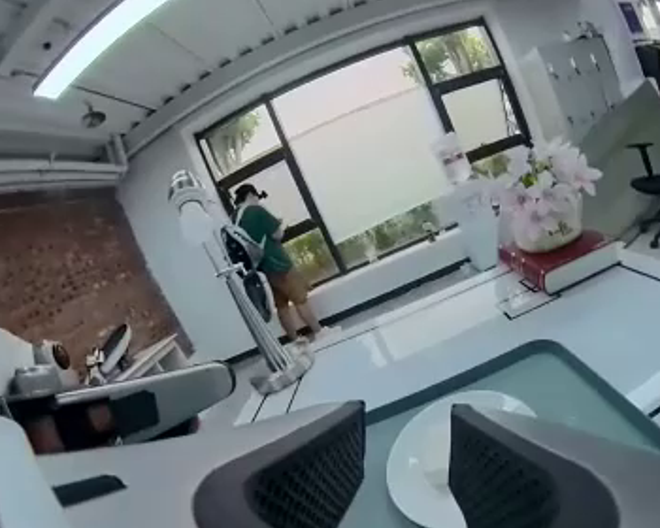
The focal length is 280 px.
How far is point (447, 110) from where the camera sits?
2709mm

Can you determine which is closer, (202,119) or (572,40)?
(572,40)

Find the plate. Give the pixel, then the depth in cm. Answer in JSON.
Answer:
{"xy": [421, 481], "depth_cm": 22.2}

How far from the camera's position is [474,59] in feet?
8.228

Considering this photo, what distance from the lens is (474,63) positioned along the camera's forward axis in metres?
2.518

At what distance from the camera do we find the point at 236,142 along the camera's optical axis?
3.186 metres

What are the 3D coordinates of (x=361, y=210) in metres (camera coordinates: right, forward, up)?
(0.327, 3.106, 0.593)

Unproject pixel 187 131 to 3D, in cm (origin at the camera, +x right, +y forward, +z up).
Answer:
(-165.5, 307.0, 146.1)

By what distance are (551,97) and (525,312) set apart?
9.221 ft

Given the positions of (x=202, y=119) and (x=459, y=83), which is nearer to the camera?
(x=459, y=83)

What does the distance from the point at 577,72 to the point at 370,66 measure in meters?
2.149

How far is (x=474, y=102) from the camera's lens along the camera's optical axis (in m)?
2.635

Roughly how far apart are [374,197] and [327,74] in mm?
1455

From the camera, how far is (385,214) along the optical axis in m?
3.068

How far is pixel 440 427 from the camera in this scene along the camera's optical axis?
27.3cm

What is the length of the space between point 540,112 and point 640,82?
4.221 feet

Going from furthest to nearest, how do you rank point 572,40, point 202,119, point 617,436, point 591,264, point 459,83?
point 202,119
point 459,83
point 572,40
point 591,264
point 617,436

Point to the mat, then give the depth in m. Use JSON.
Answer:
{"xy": [568, 383], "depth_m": 0.216}

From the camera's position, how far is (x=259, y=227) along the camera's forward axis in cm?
243.2
